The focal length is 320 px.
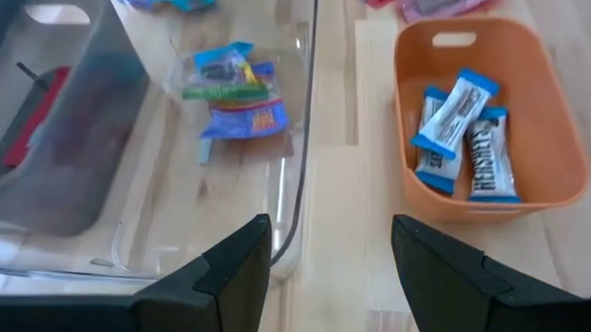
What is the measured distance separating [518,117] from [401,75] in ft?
0.317

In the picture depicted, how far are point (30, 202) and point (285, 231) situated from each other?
0.539 feet

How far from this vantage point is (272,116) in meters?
0.275

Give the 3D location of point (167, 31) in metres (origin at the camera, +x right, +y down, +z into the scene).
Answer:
(-0.141, -0.149, 0.362)

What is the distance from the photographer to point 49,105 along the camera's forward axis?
1.026ft

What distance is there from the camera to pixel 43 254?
0.835 ft

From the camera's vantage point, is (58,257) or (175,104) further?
(175,104)

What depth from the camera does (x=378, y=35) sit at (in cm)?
32.9

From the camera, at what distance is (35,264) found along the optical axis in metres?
0.251

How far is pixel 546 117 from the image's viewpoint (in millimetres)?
218

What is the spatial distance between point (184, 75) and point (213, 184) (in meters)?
0.130

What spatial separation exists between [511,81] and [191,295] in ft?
0.951

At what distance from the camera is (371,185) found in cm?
25.5

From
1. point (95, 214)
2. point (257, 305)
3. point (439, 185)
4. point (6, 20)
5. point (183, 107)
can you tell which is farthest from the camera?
point (6, 20)

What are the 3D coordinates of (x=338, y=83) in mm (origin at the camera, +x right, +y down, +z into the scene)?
(41, -78, 306)

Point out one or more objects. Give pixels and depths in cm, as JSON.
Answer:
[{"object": "orange tray", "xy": [570, 160], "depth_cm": 19.4}]

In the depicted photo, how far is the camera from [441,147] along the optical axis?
23.1 centimetres

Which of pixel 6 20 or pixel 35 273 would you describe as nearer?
pixel 35 273
